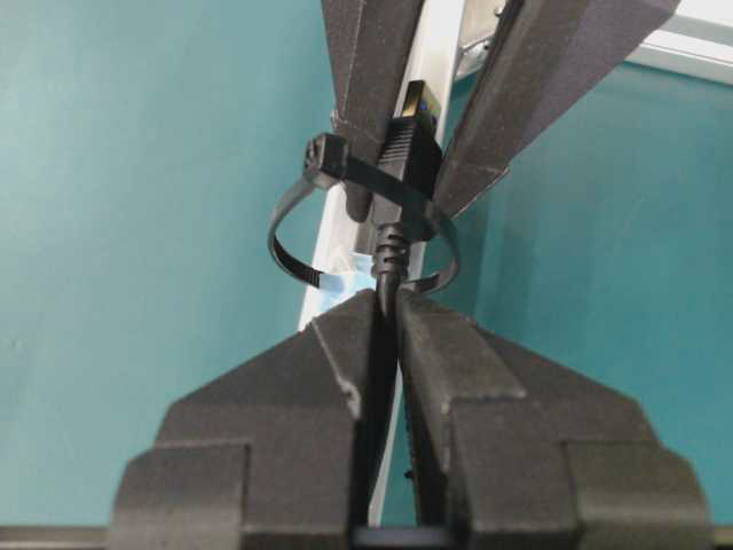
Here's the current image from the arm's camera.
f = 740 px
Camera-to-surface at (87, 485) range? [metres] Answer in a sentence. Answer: The image puts the surface at (87, 485) at a depth of 0.200 m.
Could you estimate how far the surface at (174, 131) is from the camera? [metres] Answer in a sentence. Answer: From where the picture was taken, the surface at (174, 131) is about 0.244 m away.
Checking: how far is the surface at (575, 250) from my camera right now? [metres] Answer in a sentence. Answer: The surface at (575, 250) lies at roughly 0.244 m from the camera.
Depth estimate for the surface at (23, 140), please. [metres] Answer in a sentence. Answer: In this image, the depth of the surface at (23, 140) is roughly 0.236 m.
